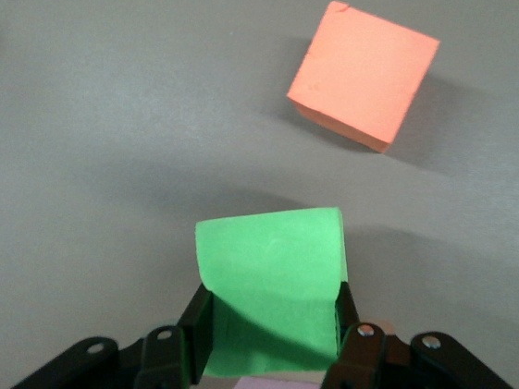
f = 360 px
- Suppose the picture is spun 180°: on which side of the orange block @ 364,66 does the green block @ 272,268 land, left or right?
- right
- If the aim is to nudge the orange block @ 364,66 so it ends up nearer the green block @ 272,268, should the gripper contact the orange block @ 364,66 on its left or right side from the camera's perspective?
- right
